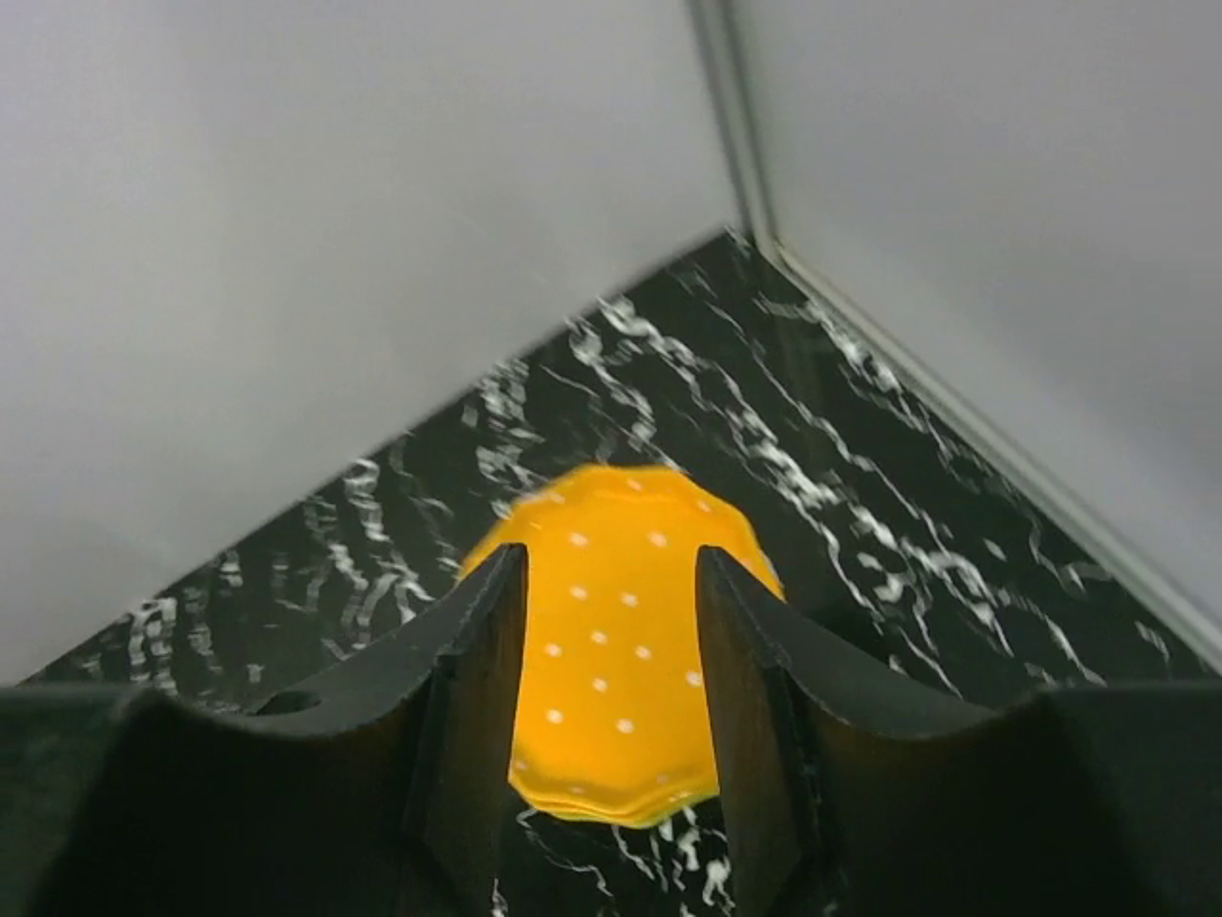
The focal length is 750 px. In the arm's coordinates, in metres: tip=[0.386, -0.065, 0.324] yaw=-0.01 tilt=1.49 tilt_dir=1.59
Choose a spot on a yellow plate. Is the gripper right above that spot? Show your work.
Yellow plate: at (613, 744)
Going straight down, the gripper lands at: (816, 823)
Offset right in the picture ≈ -0.098 m
Offset up in the picture ≈ 0.041 m
Picture right, in the arm's axes = (cos(yaw), sin(yaw)) = (cos(-0.01), sin(-0.01)) = (1.000, -0.010)
Picture up, in the arm's axes = (-sin(yaw), cos(yaw)) = (0.010, 1.000)
Move = offset right × picture right + offset up × picture up = -0.098 × (1.000, -0.010) + 0.041 × (0.010, 1.000) = (-0.098, 0.042) m
New position = tip + move = (0.386, -0.065) + (-0.098, 0.042) = (0.288, -0.023) m
Distance to move = √((-0.098)² + 0.042²) = 0.107 m
Lined up (within 0.02 m)? 0.107 ≥ 0.02, so no
